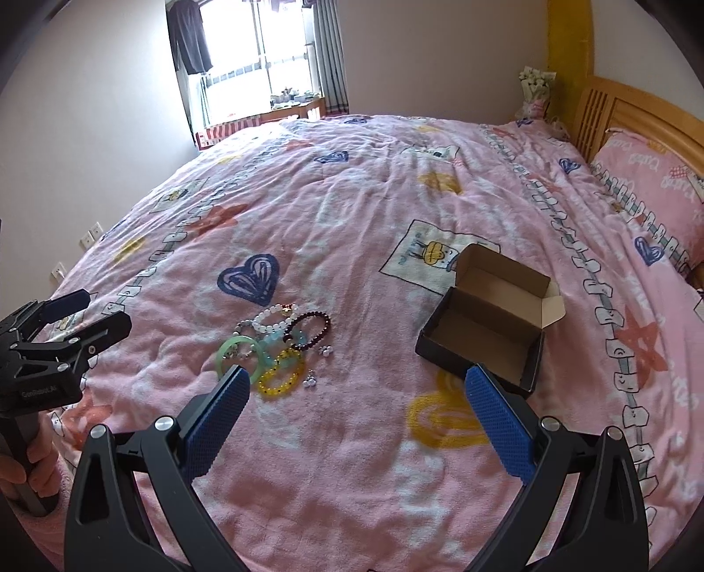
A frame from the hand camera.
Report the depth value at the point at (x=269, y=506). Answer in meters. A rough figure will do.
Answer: Approx. 0.20 meters.
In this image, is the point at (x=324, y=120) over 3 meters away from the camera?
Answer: No.
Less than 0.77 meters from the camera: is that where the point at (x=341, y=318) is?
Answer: Yes.
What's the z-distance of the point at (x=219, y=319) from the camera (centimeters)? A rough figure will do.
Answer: Approx. 39 centimeters.
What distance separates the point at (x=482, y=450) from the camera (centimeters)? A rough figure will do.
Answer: Approx. 23 centimeters.
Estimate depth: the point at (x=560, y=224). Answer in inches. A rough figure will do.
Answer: Approx. 19 inches.
